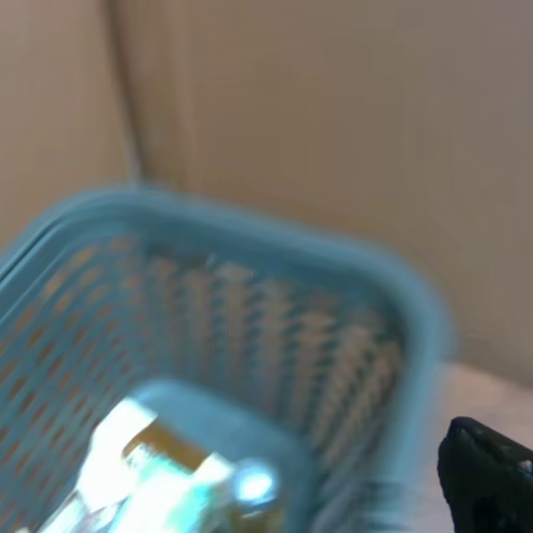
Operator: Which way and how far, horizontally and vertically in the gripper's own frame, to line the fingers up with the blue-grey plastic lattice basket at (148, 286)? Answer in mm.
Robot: left by 54mm and down by 139mm
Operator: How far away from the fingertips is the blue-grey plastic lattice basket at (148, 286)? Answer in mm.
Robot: 354mm
